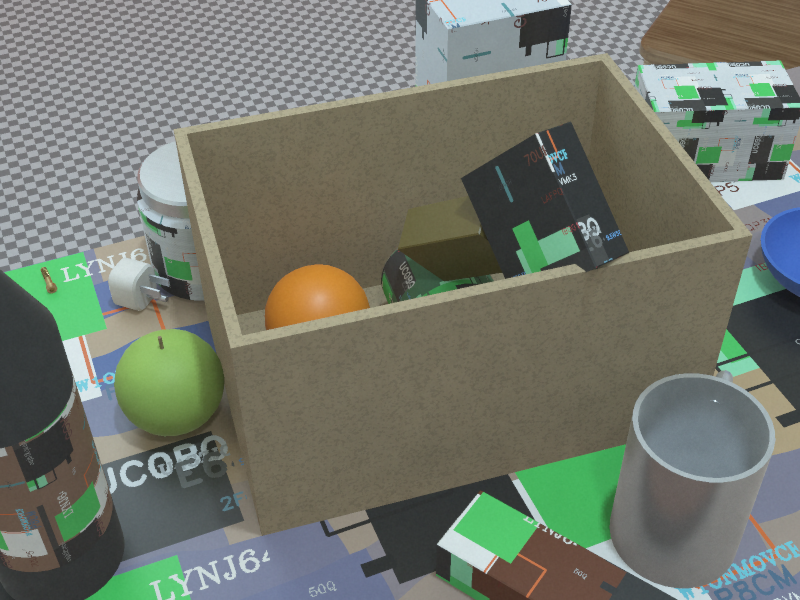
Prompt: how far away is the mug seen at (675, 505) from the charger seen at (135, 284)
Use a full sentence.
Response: The charger seen at (135, 284) and the mug seen at (675, 505) sit about 417 millimetres from each other.

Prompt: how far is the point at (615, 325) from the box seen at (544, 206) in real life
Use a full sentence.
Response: Taking depth into account, the box seen at (544, 206) and the point at (615, 325) are 87 millimetres apart.

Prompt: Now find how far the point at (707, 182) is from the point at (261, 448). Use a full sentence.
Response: distance from the point at (261, 448) to the point at (707, 182) is roughly 307 millimetres

